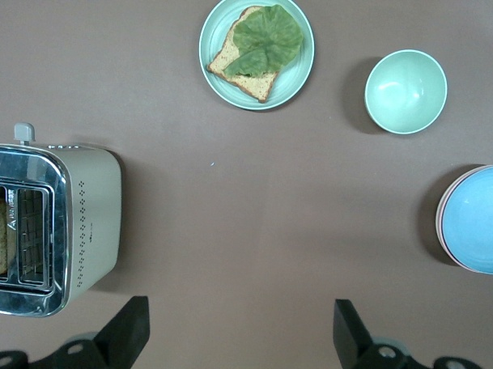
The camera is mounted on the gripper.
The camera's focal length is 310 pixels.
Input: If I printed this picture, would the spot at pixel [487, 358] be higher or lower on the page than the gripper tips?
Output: Lower.
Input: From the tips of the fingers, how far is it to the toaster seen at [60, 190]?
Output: 15.1 inches.
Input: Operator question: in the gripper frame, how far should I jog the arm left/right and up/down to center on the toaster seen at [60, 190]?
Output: Left: 10.5 inches, up: 1.9 inches.
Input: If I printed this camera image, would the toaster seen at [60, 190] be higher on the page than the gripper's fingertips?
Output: Yes.
